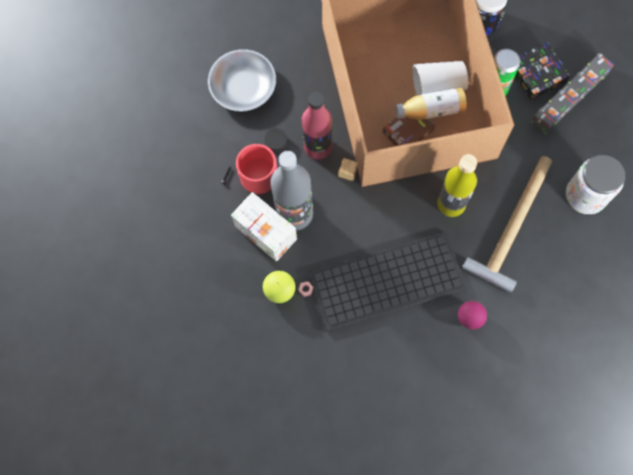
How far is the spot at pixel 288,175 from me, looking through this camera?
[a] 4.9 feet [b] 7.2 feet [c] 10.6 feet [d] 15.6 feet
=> a
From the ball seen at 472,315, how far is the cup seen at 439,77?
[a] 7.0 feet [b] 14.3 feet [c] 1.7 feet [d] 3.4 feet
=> c
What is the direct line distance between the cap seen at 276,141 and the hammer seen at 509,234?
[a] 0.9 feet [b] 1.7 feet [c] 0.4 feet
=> b
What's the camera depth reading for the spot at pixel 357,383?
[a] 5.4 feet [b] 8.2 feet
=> a
